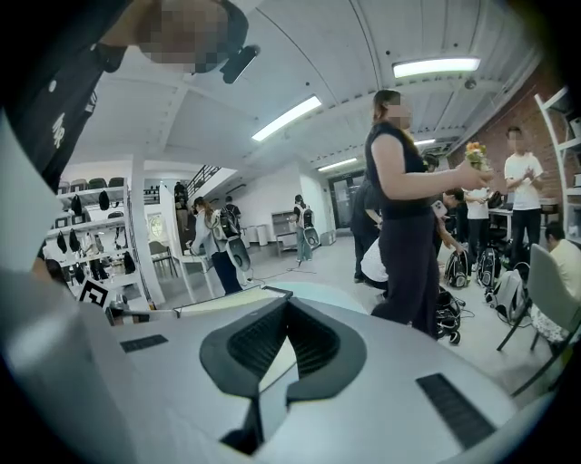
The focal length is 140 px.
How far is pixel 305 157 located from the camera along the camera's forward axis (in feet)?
12.532

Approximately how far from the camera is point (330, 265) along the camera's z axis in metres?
2.622

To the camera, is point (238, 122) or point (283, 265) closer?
point (238, 122)

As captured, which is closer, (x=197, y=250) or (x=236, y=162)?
(x=197, y=250)

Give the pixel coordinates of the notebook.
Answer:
[227, 302]

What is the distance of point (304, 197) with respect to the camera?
3.944 meters

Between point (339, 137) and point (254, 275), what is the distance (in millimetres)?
3748

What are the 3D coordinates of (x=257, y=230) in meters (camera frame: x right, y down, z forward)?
(-1.167, -0.007, 4.808)

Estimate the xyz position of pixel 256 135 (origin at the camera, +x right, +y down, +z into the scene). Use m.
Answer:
(-0.544, -1.555, 1.927)

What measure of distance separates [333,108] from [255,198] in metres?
3.713

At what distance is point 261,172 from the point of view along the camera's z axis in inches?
167.38

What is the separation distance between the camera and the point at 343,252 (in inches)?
132.60

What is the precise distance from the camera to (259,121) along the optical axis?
6.757 ft

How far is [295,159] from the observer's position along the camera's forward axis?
382.5 cm

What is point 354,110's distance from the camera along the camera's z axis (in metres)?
1.807

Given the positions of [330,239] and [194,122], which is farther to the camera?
[330,239]

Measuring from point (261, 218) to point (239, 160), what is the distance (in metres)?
2.104

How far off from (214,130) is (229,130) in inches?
10.77
